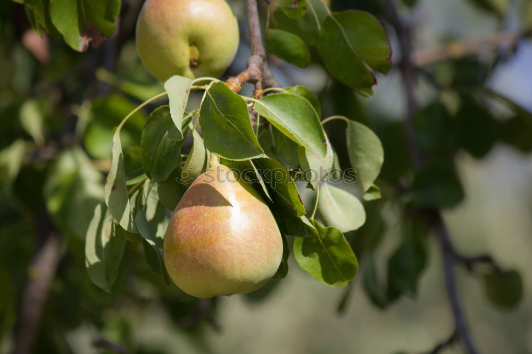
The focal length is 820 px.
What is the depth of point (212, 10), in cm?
58.6
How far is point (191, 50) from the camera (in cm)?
59.0
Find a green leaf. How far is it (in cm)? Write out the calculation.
Pixel: (118, 187)
Edges: (118, 126), (124, 229)
Size in pixels = √((124 − 118)² + (229 − 126)²) = 103 px
Physical size ≈ 6.6 cm
Distance = focal length × physical size / size in pixels = 820 × 6.6 / 103 = 52.5 cm
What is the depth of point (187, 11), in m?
0.579
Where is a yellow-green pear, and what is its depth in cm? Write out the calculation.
Pixel: (221, 237)
Edges: (220, 294), (222, 165)
Size in pixels = √((222 − 220)² + (294 − 165)²) = 129 px
Physical size ≈ 8.1 cm
Distance = focal length × physical size / size in pixels = 820 × 8.1 / 129 = 51.5 cm
